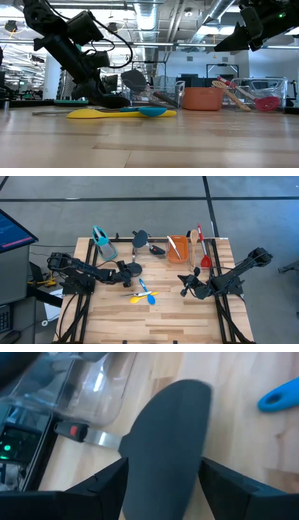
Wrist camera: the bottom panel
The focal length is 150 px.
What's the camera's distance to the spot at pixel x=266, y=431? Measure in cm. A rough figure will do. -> 11 cm
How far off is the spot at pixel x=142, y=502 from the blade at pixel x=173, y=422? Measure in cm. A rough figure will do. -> 7 cm
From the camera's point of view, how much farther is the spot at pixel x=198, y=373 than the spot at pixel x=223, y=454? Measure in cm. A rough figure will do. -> 4 cm
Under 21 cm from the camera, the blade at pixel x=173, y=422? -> yep
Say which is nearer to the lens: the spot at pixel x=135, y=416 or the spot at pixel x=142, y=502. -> the spot at pixel x=142, y=502
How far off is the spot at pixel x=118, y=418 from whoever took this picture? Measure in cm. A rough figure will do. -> 21 cm
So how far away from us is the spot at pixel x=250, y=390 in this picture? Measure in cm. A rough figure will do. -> 13 cm
